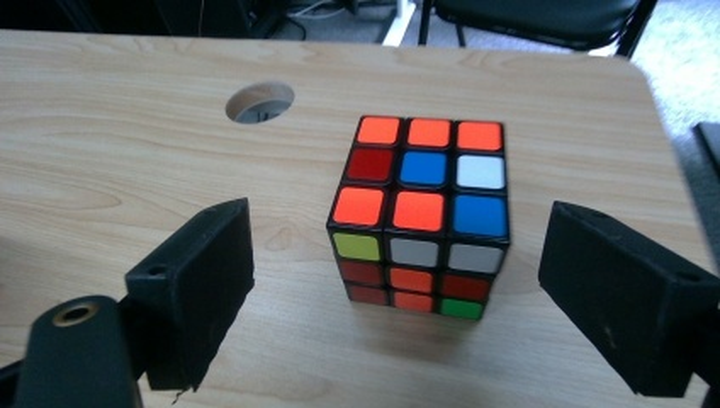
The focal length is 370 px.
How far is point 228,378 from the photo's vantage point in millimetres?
144

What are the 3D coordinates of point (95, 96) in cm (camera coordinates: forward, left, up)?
(29.4, 21.2, 8.6)

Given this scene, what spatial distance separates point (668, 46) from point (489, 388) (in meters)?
1.683

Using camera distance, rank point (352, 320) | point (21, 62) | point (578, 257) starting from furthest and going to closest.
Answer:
point (21, 62) > point (352, 320) > point (578, 257)

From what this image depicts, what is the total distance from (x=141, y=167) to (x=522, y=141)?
23.1 centimetres

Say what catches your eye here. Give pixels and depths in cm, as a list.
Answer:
- scrambled puzzle cube [421, 213]: 11.5 cm

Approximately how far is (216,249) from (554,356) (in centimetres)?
12.8

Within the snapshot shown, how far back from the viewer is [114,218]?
0.676 ft

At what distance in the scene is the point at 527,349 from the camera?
13.9 centimetres

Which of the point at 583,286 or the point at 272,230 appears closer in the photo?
the point at 583,286

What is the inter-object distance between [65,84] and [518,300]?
0.383 metres

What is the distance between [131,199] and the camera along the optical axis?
21.4 cm

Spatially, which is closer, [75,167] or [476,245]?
[476,245]

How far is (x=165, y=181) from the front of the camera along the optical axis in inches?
8.71

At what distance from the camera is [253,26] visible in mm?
1555

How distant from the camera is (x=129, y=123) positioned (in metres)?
0.265

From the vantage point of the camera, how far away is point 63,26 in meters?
1.132

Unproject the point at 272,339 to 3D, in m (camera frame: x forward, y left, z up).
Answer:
(0.152, 0.036, -0.056)
